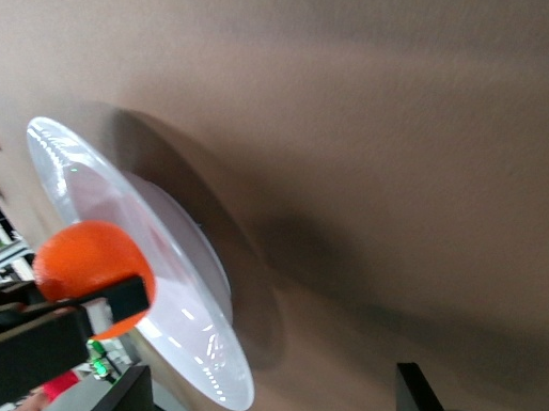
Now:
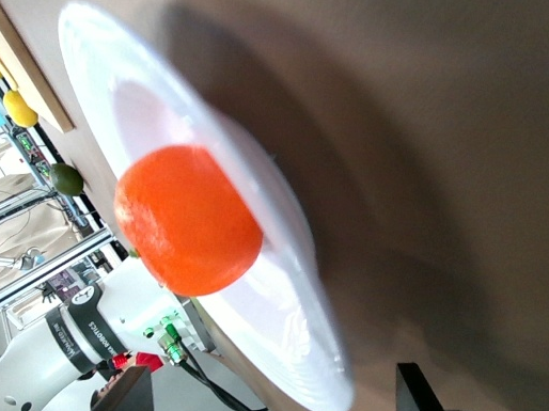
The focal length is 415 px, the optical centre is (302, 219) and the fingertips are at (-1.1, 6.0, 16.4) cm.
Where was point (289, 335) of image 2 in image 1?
[211, 351]
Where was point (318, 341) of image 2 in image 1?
[230, 356]
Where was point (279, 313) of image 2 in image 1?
[203, 333]
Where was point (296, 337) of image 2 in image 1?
[216, 353]
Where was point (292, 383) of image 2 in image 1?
[212, 388]
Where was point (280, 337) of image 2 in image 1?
[204, 353]
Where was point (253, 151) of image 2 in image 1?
[180, 218]
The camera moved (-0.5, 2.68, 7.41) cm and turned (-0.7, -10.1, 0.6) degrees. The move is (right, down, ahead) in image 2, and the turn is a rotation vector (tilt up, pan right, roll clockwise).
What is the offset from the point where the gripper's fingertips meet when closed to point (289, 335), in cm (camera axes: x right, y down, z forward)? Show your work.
Match in image 1: (211, 351)
Lens distortion: small
With the camera's turn undone = (211, 351) rotated by (0.7, 10.1, -0.6) degrees = (287, 343)
Disparity in y = 343 − 335 = 8 px, too small to triangulate
Estimated depth ≈ 21.1 cm
Right of the camera = (x − centre x) × depth ÷ focal length = (289 − 302) × 21.1 ÷ 415 = -0.7 cm
Down from the camera = (y − centre y) × depth ÷ focal length = (335 − 219) × 21.1 ÷ 415 = 5.9 cm
Offset = (right, down, depth) − fingertips = (-0.7, 5.9, 21.1) − (-1.1, 6.0, 16.4) = (0.4, -0.1, 4.7) cm
Between the fingers? no
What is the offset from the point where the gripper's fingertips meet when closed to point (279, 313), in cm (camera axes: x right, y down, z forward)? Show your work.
Match in image 1: (203, 333)
Lens distortion: small, but there's too little parallax to triangulate reliably
Estimated depth ≈ 22.3 cm
Right of the camera = (x − centre x) × depth ÷ focal length = (279 − 302) × 22.3 ÷ 415 = -1.2 cm
Down from the camera = (y − centre y) × depth ÷ focal length = (313 − 219) × 22.3 ÷ 415 = 5.1 cm
Offset = (right, down, depth) − fingertips = (-1.2, 5.1, 22.3) − (-1.1, 6.0, 16.4) = (-0.1, -0.9, 5.9) cm
Between the fingers? no
